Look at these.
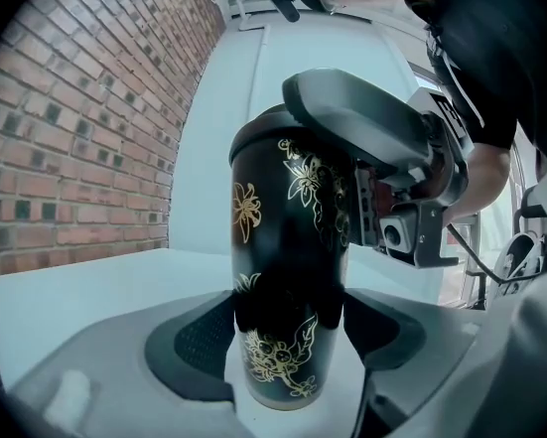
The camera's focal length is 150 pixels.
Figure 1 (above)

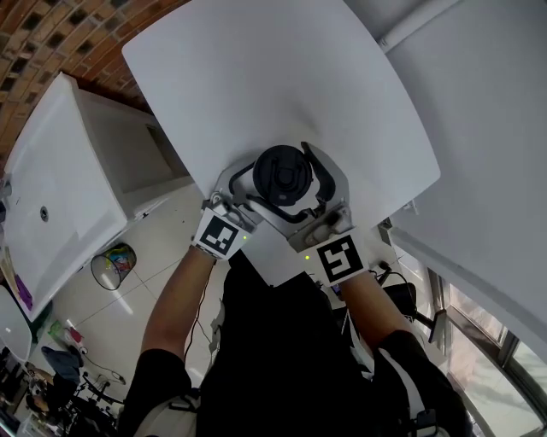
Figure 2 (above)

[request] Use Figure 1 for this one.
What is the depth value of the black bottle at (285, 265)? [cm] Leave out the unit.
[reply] 8
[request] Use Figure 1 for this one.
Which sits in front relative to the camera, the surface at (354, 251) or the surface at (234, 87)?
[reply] surface at (354, 251)
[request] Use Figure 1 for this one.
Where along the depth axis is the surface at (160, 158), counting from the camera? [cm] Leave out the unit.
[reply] 56
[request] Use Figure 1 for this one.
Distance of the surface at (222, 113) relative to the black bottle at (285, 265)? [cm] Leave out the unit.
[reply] 82
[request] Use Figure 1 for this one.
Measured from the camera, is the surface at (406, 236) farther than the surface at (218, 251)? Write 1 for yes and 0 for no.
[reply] 0
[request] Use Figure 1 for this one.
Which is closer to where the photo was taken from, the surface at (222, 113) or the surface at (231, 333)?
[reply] surface at (231, 333)
